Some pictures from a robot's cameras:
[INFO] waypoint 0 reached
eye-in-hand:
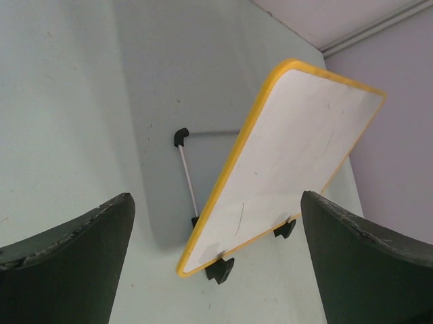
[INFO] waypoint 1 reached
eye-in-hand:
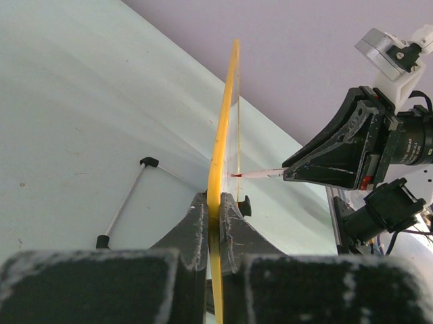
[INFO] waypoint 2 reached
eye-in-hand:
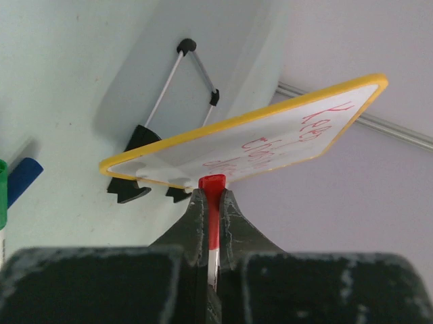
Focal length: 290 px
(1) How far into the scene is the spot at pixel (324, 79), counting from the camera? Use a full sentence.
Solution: The camera sees the spot at pixel (324, 79) at a depth of 31.5 inches.
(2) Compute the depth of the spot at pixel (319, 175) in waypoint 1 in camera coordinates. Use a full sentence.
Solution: Relative to the camera, the spot at pixel (319, 175) in waypoint 1 sits at a depth of 13.0 inches.
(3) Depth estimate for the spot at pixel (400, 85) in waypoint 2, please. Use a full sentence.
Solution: Relative to the camera, the spot at pixel (400, 85) in waypoint 2 sits at a depth of 27.2 inches.
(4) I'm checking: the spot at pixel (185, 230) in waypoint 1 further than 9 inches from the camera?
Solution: Nope.
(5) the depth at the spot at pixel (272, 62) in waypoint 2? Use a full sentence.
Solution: Looking through the camera, the spot at pixel (272, 62) in waypoint 2 is about 27.6 inches away.
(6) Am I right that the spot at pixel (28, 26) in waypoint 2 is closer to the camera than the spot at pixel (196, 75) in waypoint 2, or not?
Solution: Yep.
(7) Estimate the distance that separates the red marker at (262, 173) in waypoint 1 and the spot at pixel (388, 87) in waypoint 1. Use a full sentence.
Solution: The spot at pixel (388, 87) in waypoint 1 lies at a distance from the red marker at (262, 173) in waypoint 1 of about 6.2 inches.
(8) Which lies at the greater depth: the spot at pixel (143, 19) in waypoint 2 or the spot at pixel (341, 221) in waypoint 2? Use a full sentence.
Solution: Given the spot at pixel (143, 19) in waypoint 2 and the spot at pixel (341, 221) in waypoint 2, the farther one from the lens is the spot at pixel (341, 221) in waypoint 2.
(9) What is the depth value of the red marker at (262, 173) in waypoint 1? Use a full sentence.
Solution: From the lens, the red marker at (262, 173) in waypoint 1 is about 13.8 inches away.
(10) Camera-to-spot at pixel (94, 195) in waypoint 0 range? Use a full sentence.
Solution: The spot at pixel (94, 195) in waypoint 0 sits 9.8 inches from the camera.
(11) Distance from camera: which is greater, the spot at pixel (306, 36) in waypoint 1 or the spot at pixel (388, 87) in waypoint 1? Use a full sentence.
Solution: Looking at the spot at pixel (306, 36) in waypoint 1 and the spot at pixel (388, 87) in waypoint 1, the one further back is the spot at pixel (306, 36) in waypoint 1.
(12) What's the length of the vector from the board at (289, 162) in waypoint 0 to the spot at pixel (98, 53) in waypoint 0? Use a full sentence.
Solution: distance from the board at (289, 162) in waypoint 0 to the spot at pixel (98, 53) in waypoint 0 is roughly 8.5 inches
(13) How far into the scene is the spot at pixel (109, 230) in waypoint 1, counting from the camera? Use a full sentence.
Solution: From the lens, the spot at pixel (109, 230) in waypoint 1 is about 11.3 inches away.
